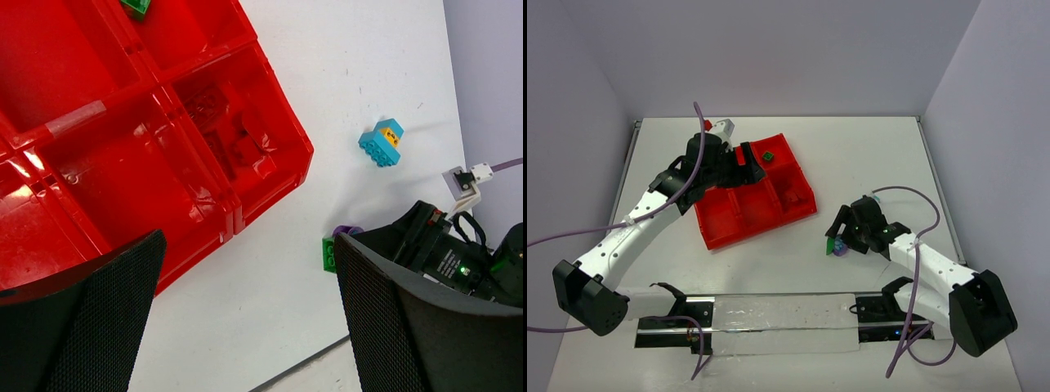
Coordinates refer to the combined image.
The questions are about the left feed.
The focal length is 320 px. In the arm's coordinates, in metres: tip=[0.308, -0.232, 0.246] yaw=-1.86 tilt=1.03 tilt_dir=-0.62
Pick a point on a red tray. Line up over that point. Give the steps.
Red tray: pixel (281, 167)
Where the gripper would land: (153, 224)
Offset right in the image ≈ 0.156 m
Offset up in the image ≈ 0.075 m
Image right, in the arm's axes = (cos(yaw), sin(yaw)) = (cos(-1.86), sin(-1.86)) = (-0.285, -0.958)
Image up, in the arm's axes = (-sin(yaw), cos(yaw)) = (0.958, -0.285)
Move = offset right × image right + offset up × image up = 0.156 × (-0.285, -0.958) + 0.075 × (0.958, -0.285) = (0.027, -0.171) m
New position = tip + move = (0.308, -0.232) + (0.027, -0.171) = (0.335, -0.403) m
Distance to move = √(0.027² + (-0.171)²) = 0.173 m
Lined up before moving (within 0.02 m)? 0.173 ≥ 0.02, so no
